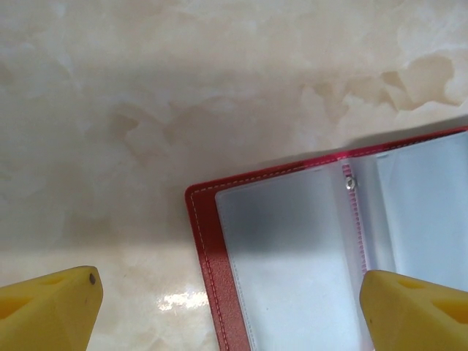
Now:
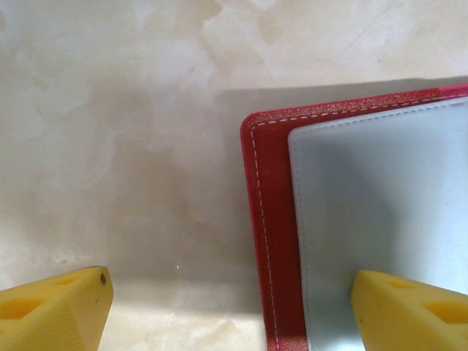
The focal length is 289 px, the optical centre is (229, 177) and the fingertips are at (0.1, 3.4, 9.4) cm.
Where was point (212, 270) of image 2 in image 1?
[144, 302]
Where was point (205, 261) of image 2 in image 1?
[138, 295]
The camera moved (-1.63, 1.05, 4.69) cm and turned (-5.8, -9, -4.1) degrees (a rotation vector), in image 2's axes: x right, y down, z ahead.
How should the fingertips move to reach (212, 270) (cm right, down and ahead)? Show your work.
Match in image 1: (144, 302)
Lens distortion: small, but the shift is too small to rely on once the turn is undone
Depth ≈ 10.1 cm
Right of the camera = (x - centre x) × depth / focal length = (212 - 229) × 10.1 / 289 = -0.6 cm
Down from the camera = (y - centre y) × depth / focal length = (270 - 177) × 10.1 / 289 = 3.3 cm
From the fingertips = (right, down, depth) - fingertips = (-0.6, 3.3, 10.1) - (0.1, 3.4, 9.4) = (-0.7, -0.1, 0.7) cm
Is that point where the fingertips would close? maybe
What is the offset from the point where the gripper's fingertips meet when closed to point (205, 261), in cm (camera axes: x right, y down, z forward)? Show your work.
Match in image 1: (138, 295)
Lens distortion: small, but the shift is too small to rely on once the turn is undone
Depth ≈ 10.1 cm
Right of the camera = (x - centre x) × depth / focal length = (205 - 229) × 10.1 / 289 = -0.8 cm
Down from the camera = (y - centre y) × depth / focal length = (261 - 177) × 10.1 / 289 = 2.9 cm
From the fingertips = (right, down, depth) - fingertips = (-0.8, 2.9, 10.1) - (0.1, 3.4, 9.4) = (-0.9, -0.5, 0.7) cm
Is that point where the fingertips would close? maybe
